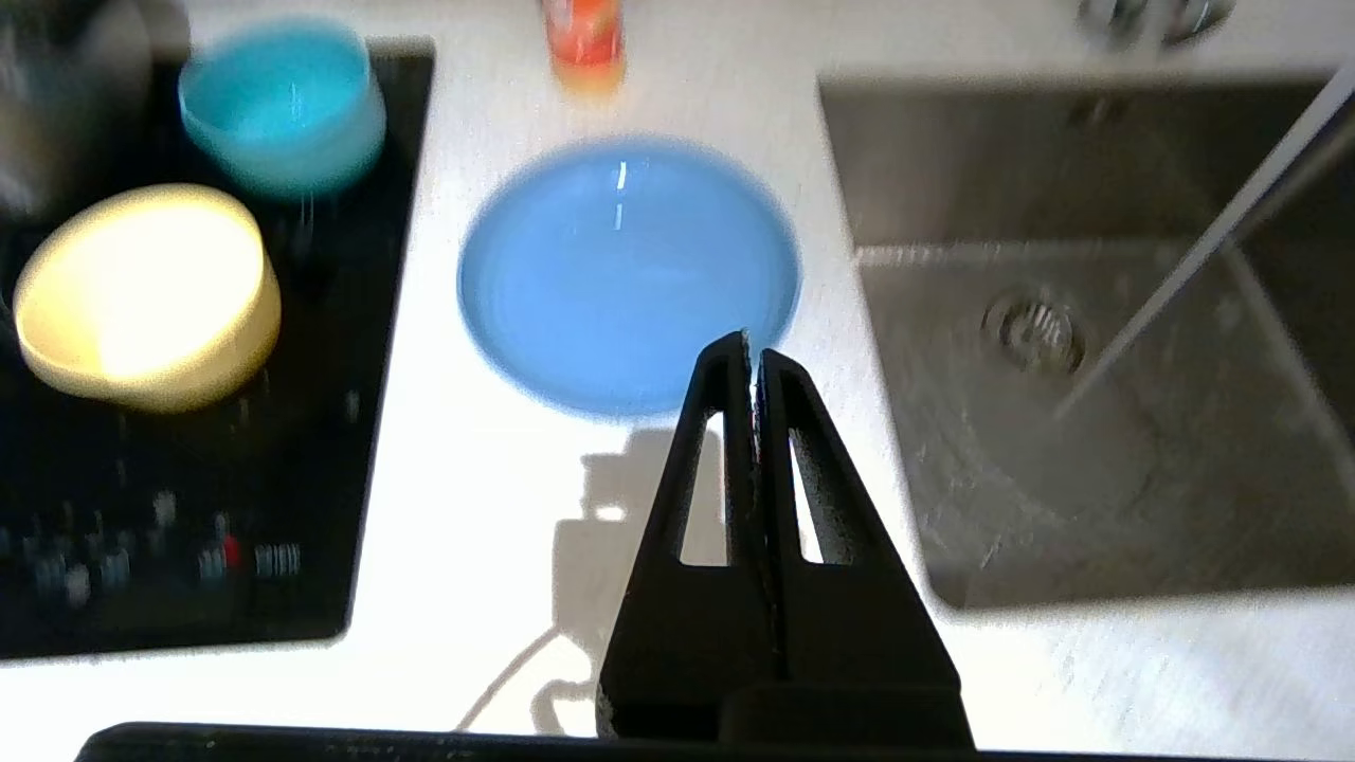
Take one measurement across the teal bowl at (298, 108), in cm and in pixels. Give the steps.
Actual size ≈ 11.2 cm
Opposite edges: (193, 142), (377, 84)
Size in the image = √((377 − 193)² + (142 − 84)²) = 193 px
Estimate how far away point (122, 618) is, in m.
0.329
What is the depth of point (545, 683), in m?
0.321
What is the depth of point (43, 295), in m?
0.358
